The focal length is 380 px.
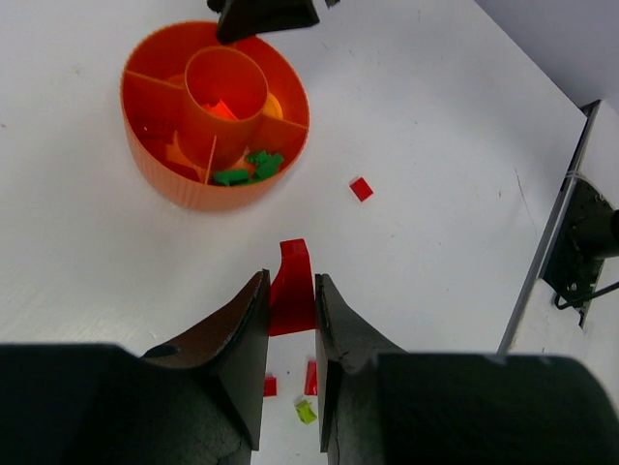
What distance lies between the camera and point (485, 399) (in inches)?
1.22

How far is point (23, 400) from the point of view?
0.102 feet

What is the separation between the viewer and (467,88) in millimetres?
550

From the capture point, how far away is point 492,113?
55.7 cm

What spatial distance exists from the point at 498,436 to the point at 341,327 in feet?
0.201

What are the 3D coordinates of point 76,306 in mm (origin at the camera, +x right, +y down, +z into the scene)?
(-194, 60, 314)

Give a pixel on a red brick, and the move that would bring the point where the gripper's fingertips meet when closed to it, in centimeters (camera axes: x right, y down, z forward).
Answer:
[292,260], offset (0.0, -0.9, -1.3)

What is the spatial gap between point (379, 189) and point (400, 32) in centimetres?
24.4

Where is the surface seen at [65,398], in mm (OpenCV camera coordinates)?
(-20, 14, 31)

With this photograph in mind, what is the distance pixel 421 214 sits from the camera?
0.468 meters

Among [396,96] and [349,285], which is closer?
[349,285]

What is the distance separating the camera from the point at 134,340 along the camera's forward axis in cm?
32.4

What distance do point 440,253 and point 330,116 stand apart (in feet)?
0.700

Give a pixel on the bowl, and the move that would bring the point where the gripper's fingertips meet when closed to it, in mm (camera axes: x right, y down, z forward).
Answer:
(160, 174), offset (-108, -64, 141)

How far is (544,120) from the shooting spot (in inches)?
23.58

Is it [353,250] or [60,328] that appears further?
[353,250]

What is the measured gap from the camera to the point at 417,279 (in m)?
0.445

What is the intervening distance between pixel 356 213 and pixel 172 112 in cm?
22.0

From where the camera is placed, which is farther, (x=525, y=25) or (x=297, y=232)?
(x=525, y=25)
